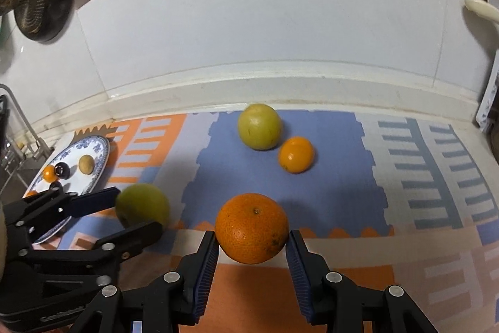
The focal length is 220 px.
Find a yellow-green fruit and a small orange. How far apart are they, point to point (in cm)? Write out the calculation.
Yellow-green fruit: at (259, 123), depth ~ 21.0 cm
Small orange: at (296, 154), depth ~ 19.4 cm
Gap across the image ~ 4.6 cm
Depth gap = 21.0 - 19.4 = 1.6 cm
Distance = sqrt(gap across the image**2 + depth gap**2) = sqrt(4.6**2 + 1.6**2) = 4.9 cm
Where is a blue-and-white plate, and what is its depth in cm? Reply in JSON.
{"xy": [95, 146], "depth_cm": 28.6}
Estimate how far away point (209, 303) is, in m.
0.14
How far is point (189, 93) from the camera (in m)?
0.31
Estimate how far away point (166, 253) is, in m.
0.17
